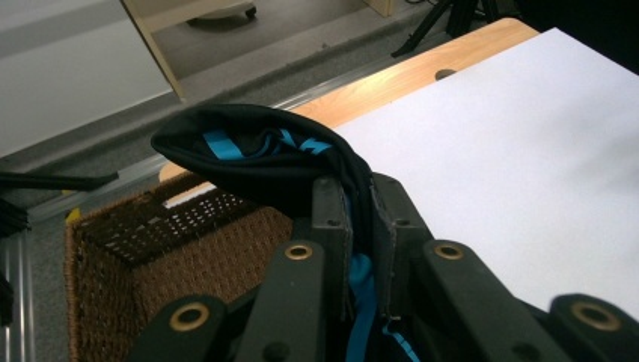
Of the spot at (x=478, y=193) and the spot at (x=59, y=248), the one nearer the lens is the spot at (x=478, y=193).
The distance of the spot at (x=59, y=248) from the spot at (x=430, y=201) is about 51 inches.
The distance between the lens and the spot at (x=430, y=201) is 18 inches.
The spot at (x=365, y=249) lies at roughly 4 inches from the camera.
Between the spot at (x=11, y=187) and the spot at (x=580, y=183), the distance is 60 inches.
